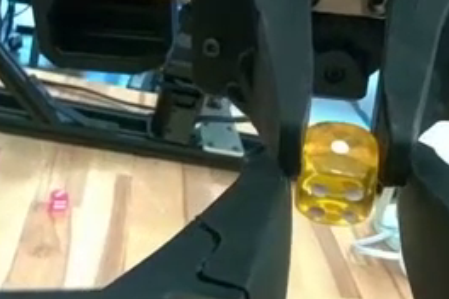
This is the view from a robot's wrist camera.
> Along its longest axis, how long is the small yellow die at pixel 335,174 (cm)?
1.8 cm
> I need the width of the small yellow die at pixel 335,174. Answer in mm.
13 mm
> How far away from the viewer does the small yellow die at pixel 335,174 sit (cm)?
9.1 cm
